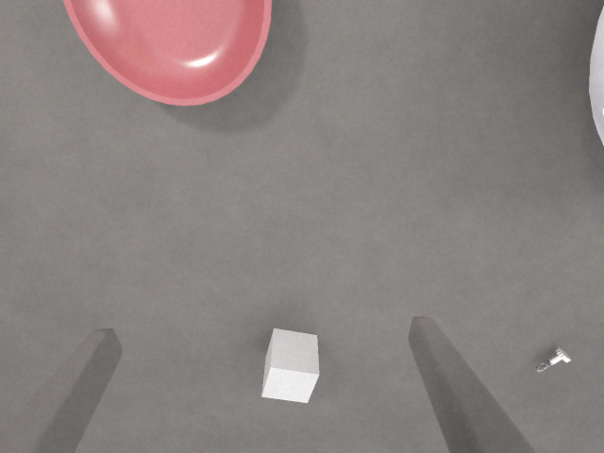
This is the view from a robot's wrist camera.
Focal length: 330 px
Q: how far away is the bolt located at (554, 359) from the camera in this shot
Give it in m. Reply in plain English.
A: Estimated at 0.278 m.
Q: how far away is the block located at (291, 366) from the camera in this shot
Give it in m. Reply in plain English.
A: Estimated at 0.240 m.
Q: how far away is the spot at pixel (414, 377) from the camera in this shot
Give it in m. Reply in plain English.
A: Estimated at 0.300 m.
Q: how far away is the spot at pixel (359, 283) from the camera in this shot
Give it in m. Reply in plain English.
A: Estimated at 0.244 m.
Q: how far away is the spot at pixel (311, 28) from the camera in this shot
Give it in m. Reply in plain English.
A: Estimated at 0.161 m.
